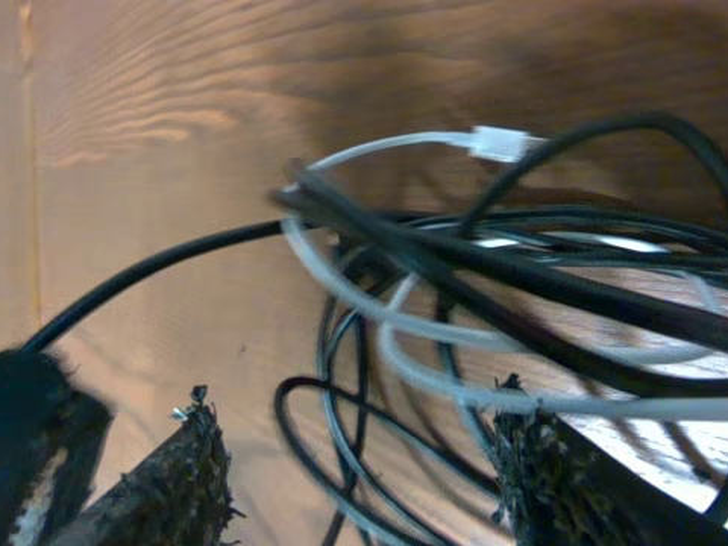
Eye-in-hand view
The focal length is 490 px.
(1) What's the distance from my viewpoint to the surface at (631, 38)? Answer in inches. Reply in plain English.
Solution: That's 6 in.
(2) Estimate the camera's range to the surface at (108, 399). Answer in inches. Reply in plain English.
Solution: Depth: 19 in.
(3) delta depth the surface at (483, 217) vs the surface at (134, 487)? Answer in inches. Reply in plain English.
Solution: About 4 in further away.
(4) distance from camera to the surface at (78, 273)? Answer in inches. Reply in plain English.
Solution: I'd say 21 in.
